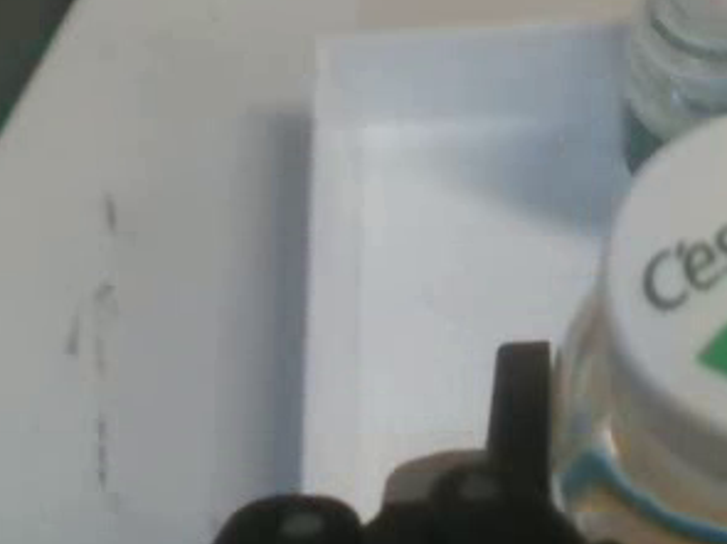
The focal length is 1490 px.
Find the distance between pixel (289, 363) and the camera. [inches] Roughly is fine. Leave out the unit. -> 24
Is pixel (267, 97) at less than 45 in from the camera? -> yes
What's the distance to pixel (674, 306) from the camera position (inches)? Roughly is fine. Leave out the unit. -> 6
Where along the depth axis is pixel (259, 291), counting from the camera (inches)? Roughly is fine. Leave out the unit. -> 24
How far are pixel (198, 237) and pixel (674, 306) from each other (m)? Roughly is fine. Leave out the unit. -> 0.49
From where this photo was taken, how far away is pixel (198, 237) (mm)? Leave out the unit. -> 625
